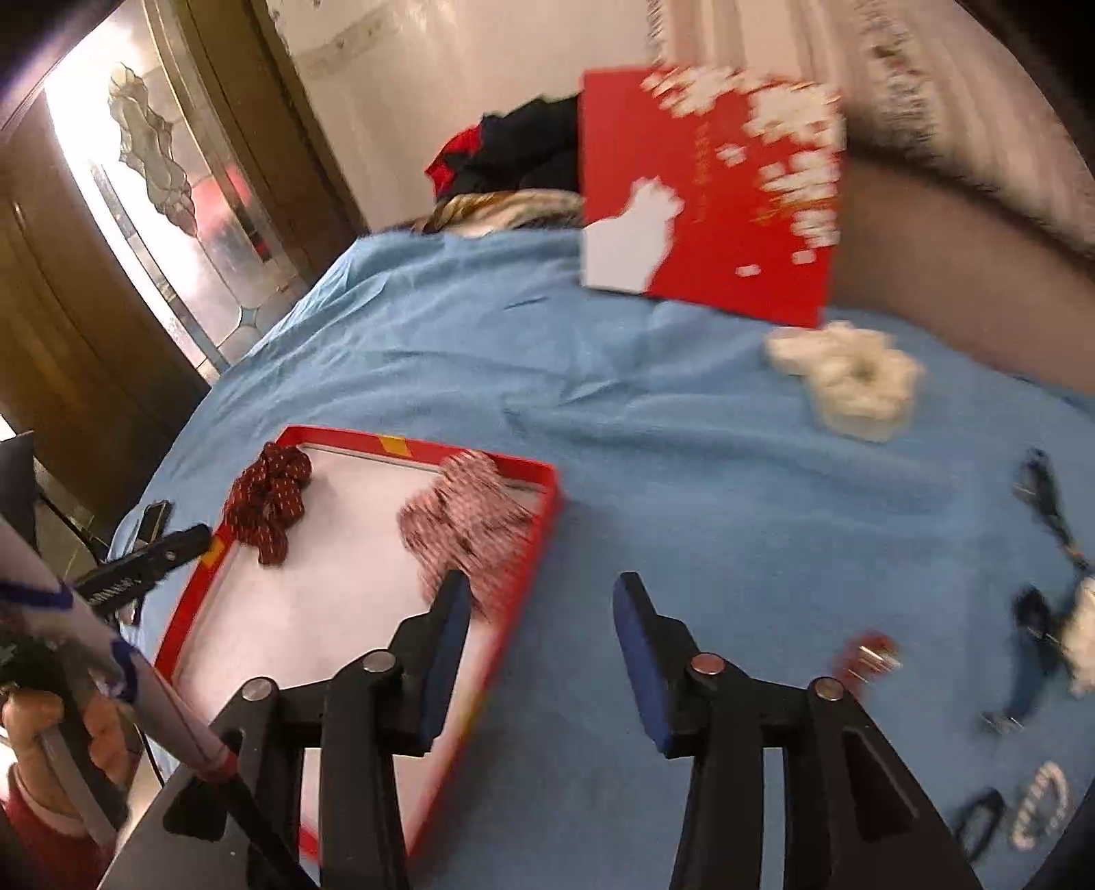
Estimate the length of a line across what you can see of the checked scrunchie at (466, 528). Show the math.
True size: about 7.3 cm
Edge pixels: (422, 588), (508, 487)
Apparent size = sqrt((508 - 422)^2 + (588 - 487)^2) = 133 px
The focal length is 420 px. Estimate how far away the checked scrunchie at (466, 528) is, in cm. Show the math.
Distance = focal length * true size / apparent size = 420 * 7.3 / 133 = 23.1 cm
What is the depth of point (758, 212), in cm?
26.7
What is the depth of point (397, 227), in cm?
55.5
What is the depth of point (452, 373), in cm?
35.0
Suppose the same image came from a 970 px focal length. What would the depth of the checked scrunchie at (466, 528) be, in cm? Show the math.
Distance = focal length * true size / apparent size = 970 * 7.3 / 133 = 53.2 cm
